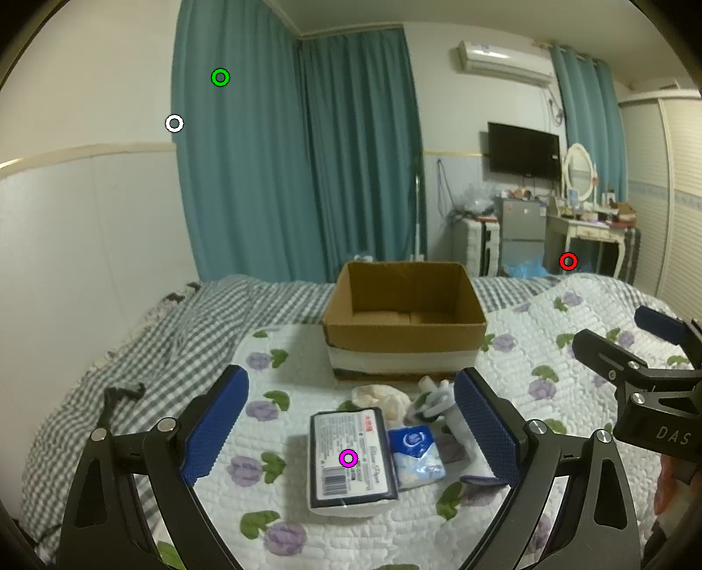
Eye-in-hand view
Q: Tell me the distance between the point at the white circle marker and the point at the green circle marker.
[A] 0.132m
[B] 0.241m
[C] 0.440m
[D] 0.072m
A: C
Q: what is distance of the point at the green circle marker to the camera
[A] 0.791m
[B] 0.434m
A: A
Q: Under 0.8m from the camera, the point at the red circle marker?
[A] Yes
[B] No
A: B
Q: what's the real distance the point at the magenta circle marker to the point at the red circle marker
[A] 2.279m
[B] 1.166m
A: A
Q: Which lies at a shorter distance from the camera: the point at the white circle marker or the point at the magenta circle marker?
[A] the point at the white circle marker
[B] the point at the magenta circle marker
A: B
